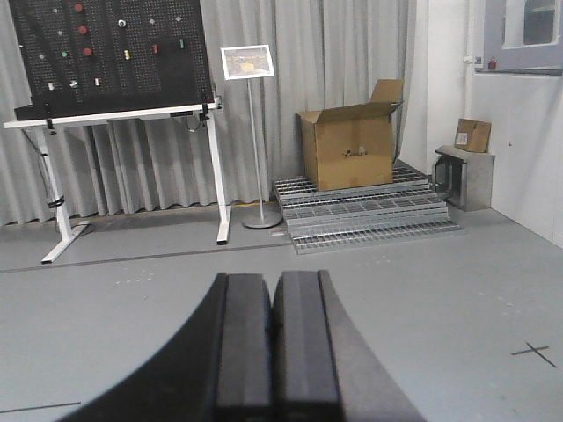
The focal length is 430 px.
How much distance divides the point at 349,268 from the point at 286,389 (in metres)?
2.166

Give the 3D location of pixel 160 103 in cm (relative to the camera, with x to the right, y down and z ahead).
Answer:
(-61.5, -49.1, 241.2)

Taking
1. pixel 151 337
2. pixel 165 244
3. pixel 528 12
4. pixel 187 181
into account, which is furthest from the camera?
pixel 187 181

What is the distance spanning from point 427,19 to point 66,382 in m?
2.948

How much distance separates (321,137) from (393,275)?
3.164ft

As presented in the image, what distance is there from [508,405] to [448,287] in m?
0.704

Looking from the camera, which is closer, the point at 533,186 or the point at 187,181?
the point at 533,186

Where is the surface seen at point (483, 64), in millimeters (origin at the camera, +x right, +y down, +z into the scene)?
(998, -601, 2064)

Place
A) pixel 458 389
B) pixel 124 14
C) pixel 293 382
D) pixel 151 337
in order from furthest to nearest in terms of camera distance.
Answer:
pixel 124 14, pixel 151 337, pixel 458 389, pixel 293 382

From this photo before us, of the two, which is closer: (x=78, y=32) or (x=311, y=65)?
(x=78, y=32)

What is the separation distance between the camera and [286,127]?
3.265 metres

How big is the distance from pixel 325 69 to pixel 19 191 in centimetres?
238.1

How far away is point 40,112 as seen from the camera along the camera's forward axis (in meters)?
2.402

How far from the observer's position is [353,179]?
274.1 cm

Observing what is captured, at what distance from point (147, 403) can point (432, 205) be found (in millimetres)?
2726

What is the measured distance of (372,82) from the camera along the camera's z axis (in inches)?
123.30

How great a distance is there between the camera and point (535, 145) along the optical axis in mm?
2335

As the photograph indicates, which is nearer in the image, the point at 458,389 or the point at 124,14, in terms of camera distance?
the point at 458,389

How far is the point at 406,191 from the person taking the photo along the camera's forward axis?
2786mm

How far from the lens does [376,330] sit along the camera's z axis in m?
1.682

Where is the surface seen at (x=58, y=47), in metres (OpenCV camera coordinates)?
(-1.131, -0.766, 2.323)

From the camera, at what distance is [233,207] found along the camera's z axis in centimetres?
324.1

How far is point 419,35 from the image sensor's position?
3.045 m
